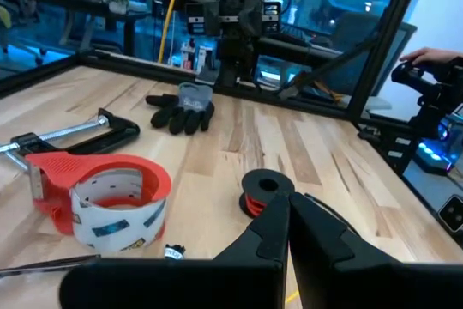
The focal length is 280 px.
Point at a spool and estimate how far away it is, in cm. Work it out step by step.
Location: (265, 183)
Edge pixels: (239, 203), (282, 174)
Size in the image = sqrt((282 - 239)**2 + (203 - 174)**2) = 52 px
Actual size ~ 7.0 cm
Depth = focal length * actual size / size in the image = 280 * 7.0 / 52 = 37.7 cm
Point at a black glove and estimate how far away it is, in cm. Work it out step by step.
Location: (187, 117)
Edge pixels: (154, 114), (213, 114)
Size in the image = 213 - 154 = 59 px
Actual size ~ 11.4 cm
Depth = focal length * actual size / size in the image = 280 * 11.4 / 59 = 54.1 cm
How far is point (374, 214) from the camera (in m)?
0.416
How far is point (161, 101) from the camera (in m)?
0.555
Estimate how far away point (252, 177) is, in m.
0.365
